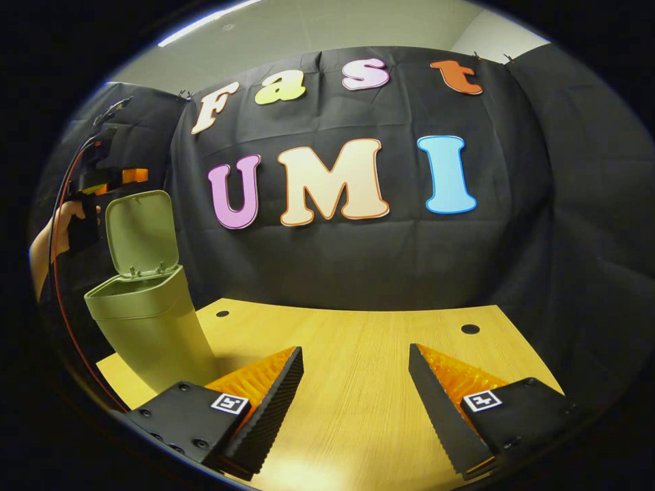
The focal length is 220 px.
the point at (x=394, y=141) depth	62.2 cm
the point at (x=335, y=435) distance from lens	22.6 cm
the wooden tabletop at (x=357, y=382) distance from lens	37.1 cm
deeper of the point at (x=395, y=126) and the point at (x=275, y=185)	the point at (x=275, y=185)
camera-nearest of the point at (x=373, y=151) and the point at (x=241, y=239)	the point at (x=373, y=151)
